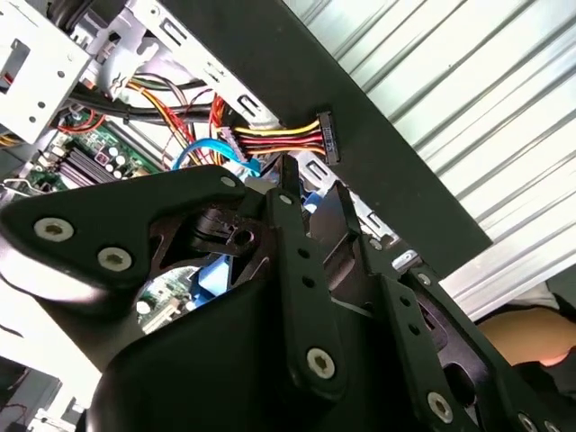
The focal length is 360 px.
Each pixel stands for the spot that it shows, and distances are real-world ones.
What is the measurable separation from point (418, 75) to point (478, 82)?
0.057 meters

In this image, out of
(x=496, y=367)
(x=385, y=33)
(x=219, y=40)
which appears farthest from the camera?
(x=385, y=33)

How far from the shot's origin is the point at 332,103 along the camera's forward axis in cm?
16.4

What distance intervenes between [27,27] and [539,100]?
395 mm

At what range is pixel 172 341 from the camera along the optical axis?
0.208ft

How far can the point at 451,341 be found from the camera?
4.09 inches

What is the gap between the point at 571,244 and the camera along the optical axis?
40.5cm

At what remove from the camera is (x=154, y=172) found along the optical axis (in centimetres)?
34.7

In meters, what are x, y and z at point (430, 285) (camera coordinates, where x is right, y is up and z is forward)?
(0.048, -0.024, 0.119)

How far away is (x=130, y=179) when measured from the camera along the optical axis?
3.58 inches

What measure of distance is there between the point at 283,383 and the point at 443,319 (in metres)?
0.067

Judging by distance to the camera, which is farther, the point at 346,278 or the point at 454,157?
the point at 454,157

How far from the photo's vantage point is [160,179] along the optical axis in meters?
0.097

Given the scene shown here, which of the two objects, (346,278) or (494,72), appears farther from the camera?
(494,72)

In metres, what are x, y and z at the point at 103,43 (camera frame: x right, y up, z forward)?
(-0.131, 0.123, 0.253)

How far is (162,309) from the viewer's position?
42.9 cm

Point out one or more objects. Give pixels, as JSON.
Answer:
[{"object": "power cable plug", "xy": [327, 135]}]

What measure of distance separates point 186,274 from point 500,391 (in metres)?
0.369
